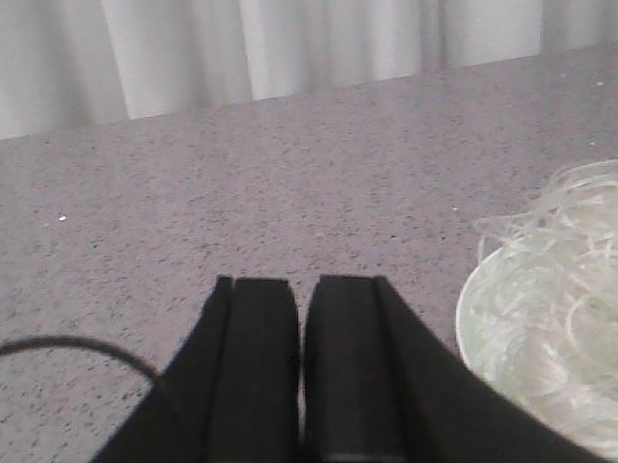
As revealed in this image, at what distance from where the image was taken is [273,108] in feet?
2.104

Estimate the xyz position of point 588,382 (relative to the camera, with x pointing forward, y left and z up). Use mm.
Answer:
(256, -106, -57)

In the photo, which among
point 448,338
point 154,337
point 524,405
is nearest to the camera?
point 524,405

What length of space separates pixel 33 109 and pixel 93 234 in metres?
0.245

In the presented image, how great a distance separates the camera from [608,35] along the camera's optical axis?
690 millimetres

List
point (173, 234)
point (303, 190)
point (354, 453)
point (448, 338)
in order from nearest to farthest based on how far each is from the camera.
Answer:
point (354, 453)
point (448, 338)
point (173, 234)
point (303, 190)

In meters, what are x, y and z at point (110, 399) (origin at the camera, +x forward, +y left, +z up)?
(0.341, 0.101, -0.085)

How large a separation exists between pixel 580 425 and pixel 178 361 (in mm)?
211

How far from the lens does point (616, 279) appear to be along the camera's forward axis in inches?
10.84

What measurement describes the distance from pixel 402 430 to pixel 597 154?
475mm

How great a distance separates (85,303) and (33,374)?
5.9 centimetres

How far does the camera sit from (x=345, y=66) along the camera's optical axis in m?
0.686

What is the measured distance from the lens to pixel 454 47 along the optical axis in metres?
0.692

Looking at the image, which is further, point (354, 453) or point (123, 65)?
point (123, 65)

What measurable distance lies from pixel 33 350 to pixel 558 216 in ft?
0.962

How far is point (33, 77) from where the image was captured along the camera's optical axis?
640 mm

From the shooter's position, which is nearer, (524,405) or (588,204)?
(524,405)

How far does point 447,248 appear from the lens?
0.418 meters

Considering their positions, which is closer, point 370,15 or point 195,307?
point 195,307

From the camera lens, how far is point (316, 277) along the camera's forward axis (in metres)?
0.405

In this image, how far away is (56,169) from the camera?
0.578 metres

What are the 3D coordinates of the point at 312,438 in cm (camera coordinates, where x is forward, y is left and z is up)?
(8.4, 0.0, -2.6)

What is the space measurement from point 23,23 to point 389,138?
37.1 cm
